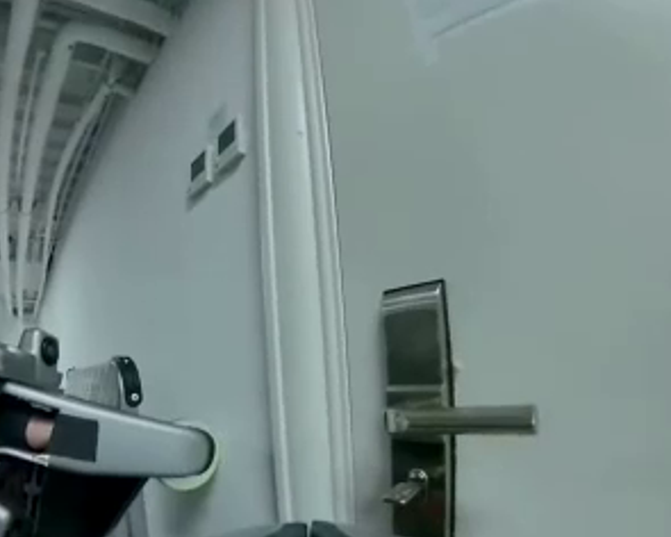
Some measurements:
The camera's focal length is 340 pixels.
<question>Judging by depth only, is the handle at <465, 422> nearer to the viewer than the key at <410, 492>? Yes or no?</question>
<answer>yes</answer>
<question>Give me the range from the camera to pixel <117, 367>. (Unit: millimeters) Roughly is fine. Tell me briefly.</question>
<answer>It's about 429 mm away.</answer>
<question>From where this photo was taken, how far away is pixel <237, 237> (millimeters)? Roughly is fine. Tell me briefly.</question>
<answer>Pixel <237, 237> sits about 579 mm away.</answer>
